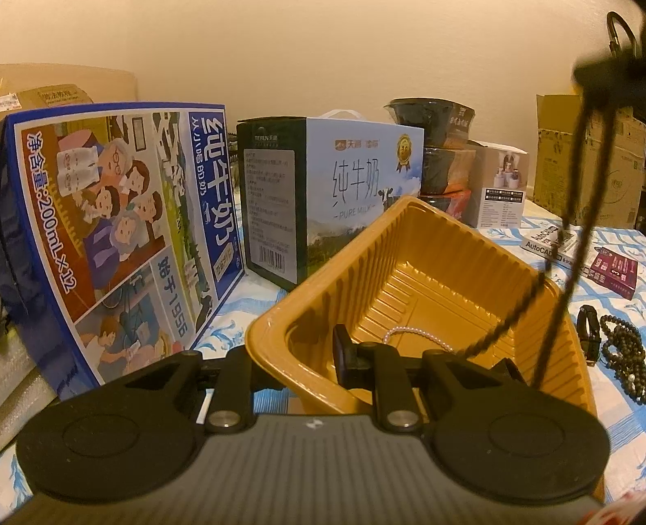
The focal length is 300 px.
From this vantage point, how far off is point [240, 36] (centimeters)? 92.7cm.
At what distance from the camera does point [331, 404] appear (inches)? 3.9in.
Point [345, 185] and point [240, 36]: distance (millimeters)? 1058mm.
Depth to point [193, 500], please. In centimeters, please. 3.4cm.
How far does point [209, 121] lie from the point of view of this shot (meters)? 0.283m.
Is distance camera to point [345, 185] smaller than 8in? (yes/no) No.
